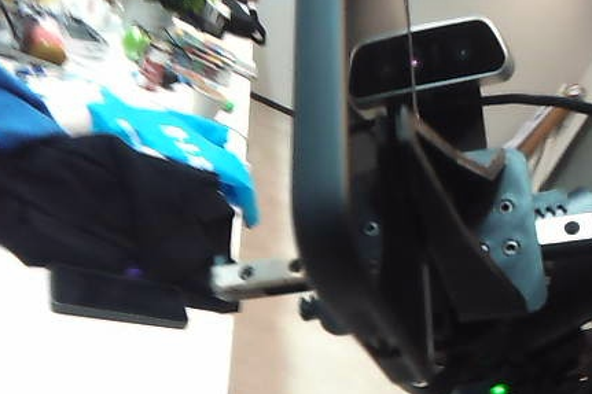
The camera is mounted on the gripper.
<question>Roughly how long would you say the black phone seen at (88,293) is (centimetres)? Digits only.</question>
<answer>15.0</answer>
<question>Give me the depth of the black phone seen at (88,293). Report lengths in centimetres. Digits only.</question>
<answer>71.5</answer>
